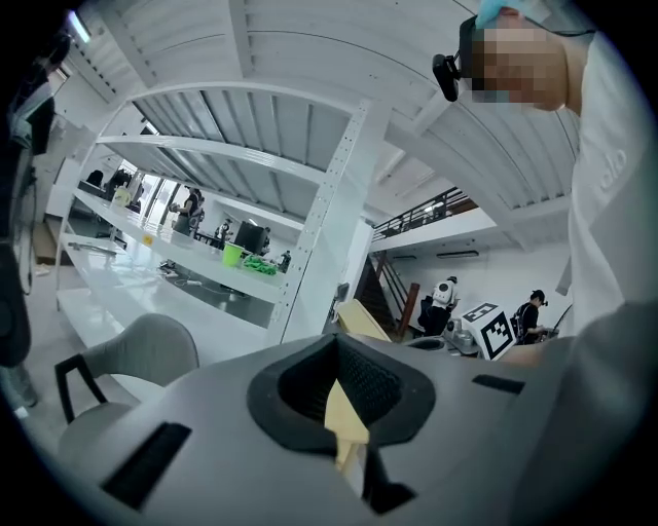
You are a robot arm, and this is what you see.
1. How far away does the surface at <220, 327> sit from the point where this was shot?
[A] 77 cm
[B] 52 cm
A
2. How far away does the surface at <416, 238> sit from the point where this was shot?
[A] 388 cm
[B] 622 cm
A
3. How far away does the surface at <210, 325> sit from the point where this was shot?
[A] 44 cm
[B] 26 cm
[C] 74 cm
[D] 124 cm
C
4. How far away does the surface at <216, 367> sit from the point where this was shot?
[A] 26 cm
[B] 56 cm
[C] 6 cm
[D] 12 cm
C
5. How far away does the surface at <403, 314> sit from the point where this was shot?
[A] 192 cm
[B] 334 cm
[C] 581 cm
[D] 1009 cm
B
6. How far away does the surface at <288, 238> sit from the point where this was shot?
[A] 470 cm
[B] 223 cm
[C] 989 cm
A
